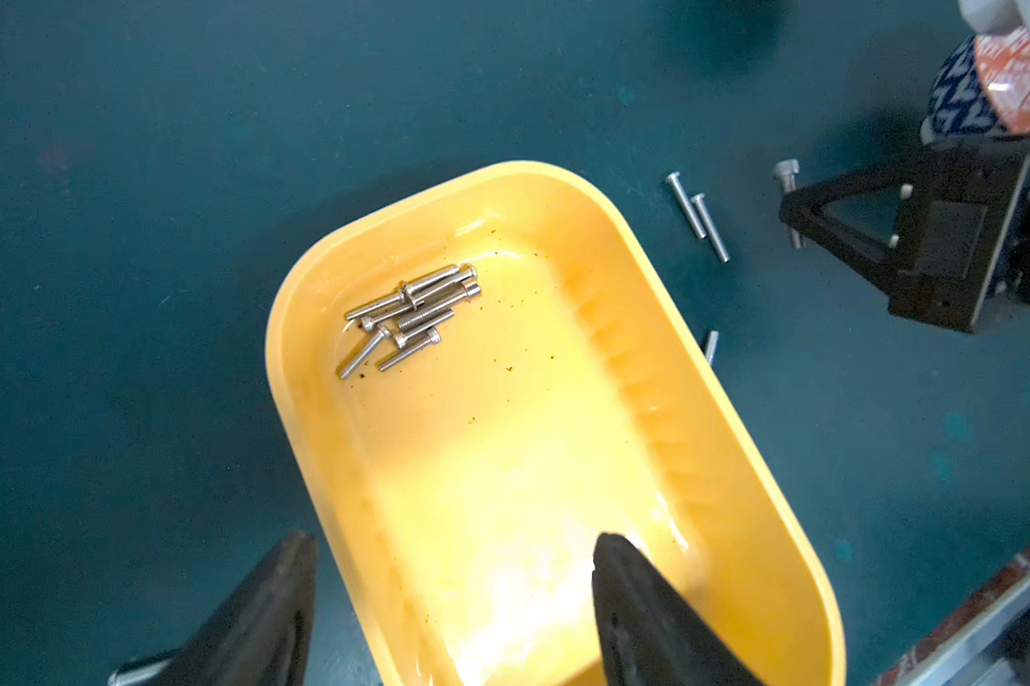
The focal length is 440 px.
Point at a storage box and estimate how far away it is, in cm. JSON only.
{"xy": [647, 381], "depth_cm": 20.9}
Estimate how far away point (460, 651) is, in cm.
20.1
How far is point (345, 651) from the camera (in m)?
0.197
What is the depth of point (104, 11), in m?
0.257
